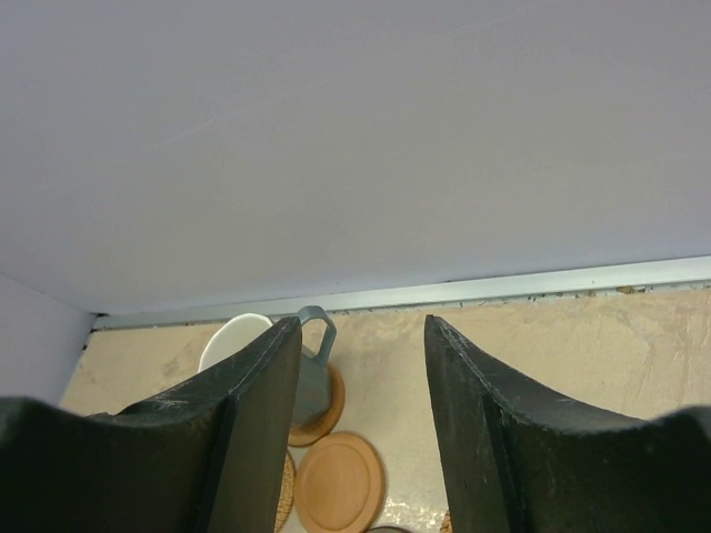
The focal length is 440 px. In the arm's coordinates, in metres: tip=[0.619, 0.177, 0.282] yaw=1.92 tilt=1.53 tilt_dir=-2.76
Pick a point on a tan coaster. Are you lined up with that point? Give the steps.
Tan coaster: at (339, 494)
Where the gripper would land, going straight down: (517, 474)
Error right in the image ≈ -0.153 m
Error up in the image ≈ -0.003 m
Image right, in the arm's axes = (cos(yaw), sin(yaw)) = (cos(1.92), sin(1.92)) = (-0.342, 0.940)
Image up, in the arm's axes = (-sin(yaw), cos(yaw)) = (-0.940, -0.342)
Move = error right × image right + error up × image up = -0.153 × (-0.342, 0.940) + (-0.003) × (-0.940, -0.342) = (0.055, -0.143) m
Goal = tip + move = (0.619, 0.177) + (0.055, -0.143) = (0.674, 0.034) m
Distance to move = √(0.055² + (-0.143)²) = 0.153 m
Lined up (within 0.02 m)? 0.153 ≥ 0.02, so no
